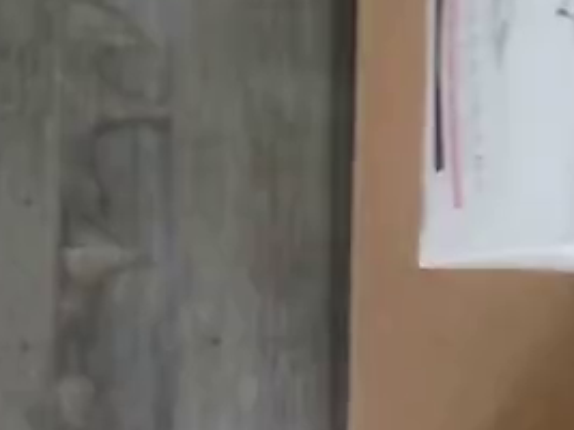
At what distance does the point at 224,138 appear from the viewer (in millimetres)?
450

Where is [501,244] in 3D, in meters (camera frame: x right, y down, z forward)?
(0.046, 0.006, 0.280)

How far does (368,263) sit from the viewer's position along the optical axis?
381 millimetres

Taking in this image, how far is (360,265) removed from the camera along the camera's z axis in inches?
15.03

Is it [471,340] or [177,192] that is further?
[177,192]

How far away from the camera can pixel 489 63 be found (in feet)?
0.933

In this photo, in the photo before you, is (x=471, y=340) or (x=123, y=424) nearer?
(x=471, y=340)

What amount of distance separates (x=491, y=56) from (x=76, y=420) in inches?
8.67

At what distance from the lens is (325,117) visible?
45.3 cm

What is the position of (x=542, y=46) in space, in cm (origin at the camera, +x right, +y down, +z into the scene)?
(4.8, -3.2, 24.3)

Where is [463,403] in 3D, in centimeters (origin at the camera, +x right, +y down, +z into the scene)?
(5.1, 5.4, 37.9)

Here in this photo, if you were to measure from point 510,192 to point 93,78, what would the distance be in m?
0.214

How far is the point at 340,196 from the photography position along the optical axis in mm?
452

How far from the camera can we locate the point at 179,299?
44.5 cm

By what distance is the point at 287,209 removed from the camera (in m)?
0.450

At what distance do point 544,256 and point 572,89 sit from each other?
4.8 centimetres

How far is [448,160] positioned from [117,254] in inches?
6.04

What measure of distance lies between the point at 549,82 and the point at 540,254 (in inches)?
1.47

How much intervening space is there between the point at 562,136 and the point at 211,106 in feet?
0.762

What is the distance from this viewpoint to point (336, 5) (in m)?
0.456
